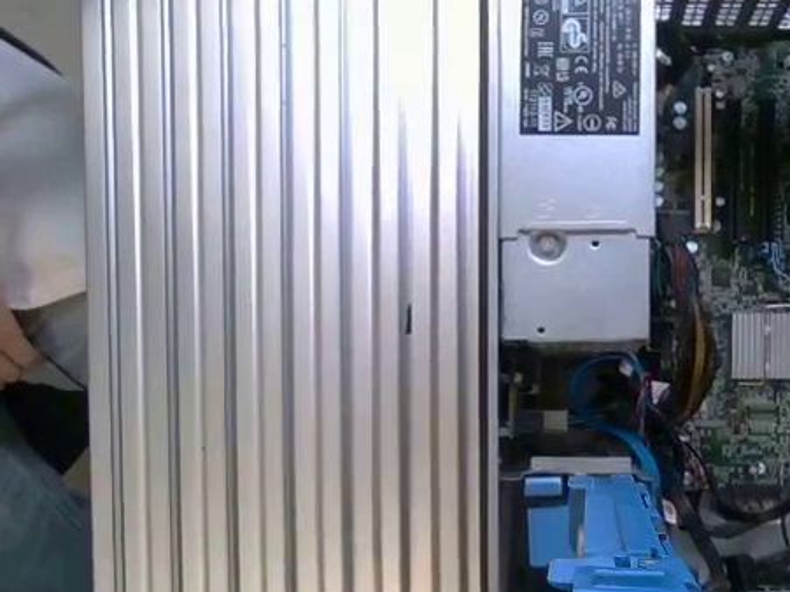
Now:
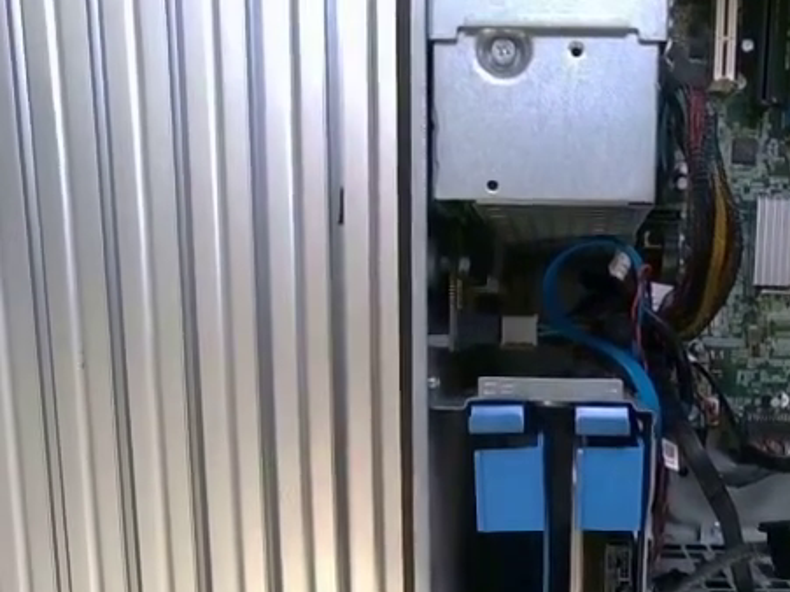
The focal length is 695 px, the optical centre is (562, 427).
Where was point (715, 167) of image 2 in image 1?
[695, 300]
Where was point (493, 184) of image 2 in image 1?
[541, 329]
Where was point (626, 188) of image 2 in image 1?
[629, 330]
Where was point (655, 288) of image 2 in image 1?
[655, 385]
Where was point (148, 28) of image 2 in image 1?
[267, 193]
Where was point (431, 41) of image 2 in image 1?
[501, 239]
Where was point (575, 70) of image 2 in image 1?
[594, 255]
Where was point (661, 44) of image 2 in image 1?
[651, 237]
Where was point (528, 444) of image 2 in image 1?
[563, 503]
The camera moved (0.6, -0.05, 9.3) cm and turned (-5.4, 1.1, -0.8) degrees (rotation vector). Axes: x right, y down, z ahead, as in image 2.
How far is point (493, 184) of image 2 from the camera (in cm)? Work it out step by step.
Same point in image 1: (541, 329)
Lens distortion: small
With the camera's turn undone = (541, 329) rotated by (5.4, -1.1, 0.8) degrees = (529, 261)
Parallax in y = 261 - 184 = 77 px
Pixels from centre = 261 - 427 = -166 px
Depth = (focal length · move down - pixels from centre · move ahead) / parallax = (695 · (-0.05) - (-166) · 9.3) / 77 = (-34.75 - (-1543.8)) / 77 = 1509.05 / 77 = 19.6 cm
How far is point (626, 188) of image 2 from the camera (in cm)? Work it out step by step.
Same point in image 1: (629, 330)
Lens distortion: small
With the camera's turn undone = (629, 330) rotated by (5.4, -1.1, 0.8) degrees = (618, 263)
Parallax in y = 263 - 188 = 75 px
Pixels from centre = 263 - 427 = -164 px
Depth = (focal length · move down - pixels from centre · move ahead) / parallax = (695 · (-0.05) - (-164) · 9.3) / 75 = (-34.75 - (-1525.2)) / 75 = 1490.45 / 75 = 19.9 cm
